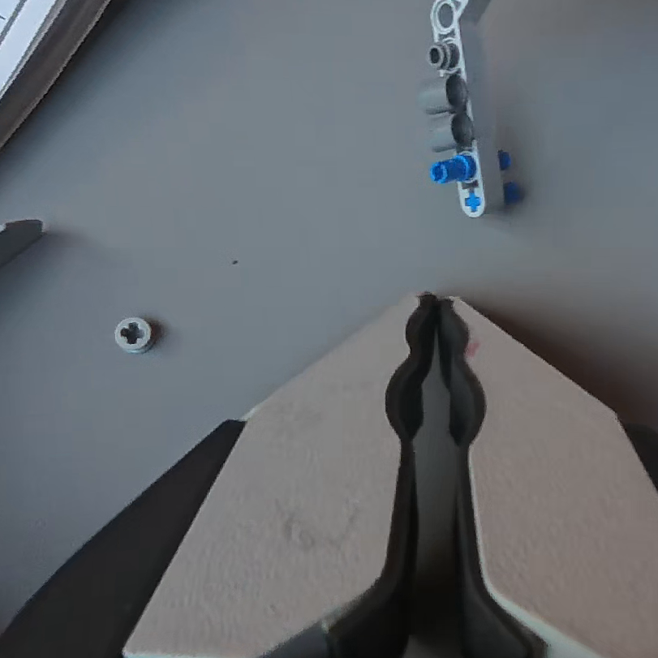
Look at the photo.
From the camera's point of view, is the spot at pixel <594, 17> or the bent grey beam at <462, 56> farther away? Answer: spot at pixel <594, 17>
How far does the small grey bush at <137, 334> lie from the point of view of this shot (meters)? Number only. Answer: 0.155
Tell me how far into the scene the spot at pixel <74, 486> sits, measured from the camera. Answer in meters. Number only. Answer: 0.146
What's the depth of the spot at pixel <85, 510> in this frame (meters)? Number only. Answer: 0.144
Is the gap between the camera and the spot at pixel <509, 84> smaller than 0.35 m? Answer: Yes.
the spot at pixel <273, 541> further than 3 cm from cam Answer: Yes.
